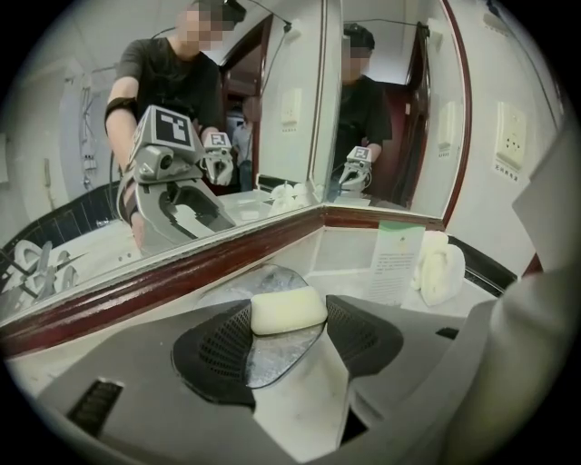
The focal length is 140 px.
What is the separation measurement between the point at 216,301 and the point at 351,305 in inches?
4.03

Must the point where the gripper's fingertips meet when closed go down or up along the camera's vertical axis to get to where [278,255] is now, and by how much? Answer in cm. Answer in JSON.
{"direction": "up", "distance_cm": 2.5}

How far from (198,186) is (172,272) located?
14.0 cm

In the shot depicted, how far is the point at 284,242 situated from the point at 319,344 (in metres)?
0.14

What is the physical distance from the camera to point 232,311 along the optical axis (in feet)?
0.23

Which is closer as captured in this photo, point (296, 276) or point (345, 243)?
point (296, 276)

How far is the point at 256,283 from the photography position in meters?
0.12

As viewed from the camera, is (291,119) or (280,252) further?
(291,119)

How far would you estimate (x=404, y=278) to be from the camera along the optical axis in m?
0.17

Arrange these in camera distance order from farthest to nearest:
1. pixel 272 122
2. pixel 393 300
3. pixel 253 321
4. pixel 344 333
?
pixel 272 122
pixel 393 300
pixel 253 321
pixel 344 333

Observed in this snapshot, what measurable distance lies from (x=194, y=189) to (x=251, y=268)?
14.0cm

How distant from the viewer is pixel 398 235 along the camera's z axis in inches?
5.97

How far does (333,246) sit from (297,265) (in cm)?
7.2

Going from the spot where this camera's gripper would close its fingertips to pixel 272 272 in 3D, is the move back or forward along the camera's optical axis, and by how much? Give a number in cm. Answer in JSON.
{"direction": "forward", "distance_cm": 2.6}

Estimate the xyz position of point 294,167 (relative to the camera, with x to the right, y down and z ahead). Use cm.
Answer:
(3.3, -27.7, 56.7)

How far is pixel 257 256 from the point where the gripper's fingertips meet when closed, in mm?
50

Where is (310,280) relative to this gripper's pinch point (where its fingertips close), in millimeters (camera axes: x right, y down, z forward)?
(36, 38, 129)

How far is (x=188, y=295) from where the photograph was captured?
0.09 m

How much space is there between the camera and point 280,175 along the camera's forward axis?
2.112ft

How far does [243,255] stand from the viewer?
0.12 m

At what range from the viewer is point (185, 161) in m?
0.15

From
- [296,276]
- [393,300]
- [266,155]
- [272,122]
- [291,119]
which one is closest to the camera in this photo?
[296,276]

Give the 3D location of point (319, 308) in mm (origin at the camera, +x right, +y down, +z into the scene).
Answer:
(28, 68, 108)

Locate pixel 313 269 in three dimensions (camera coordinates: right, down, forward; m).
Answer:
(0.050, 0.073, 0.247)

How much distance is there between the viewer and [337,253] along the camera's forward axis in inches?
9.07

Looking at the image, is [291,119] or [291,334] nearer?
[291,334]

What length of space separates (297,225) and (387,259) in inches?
5.13
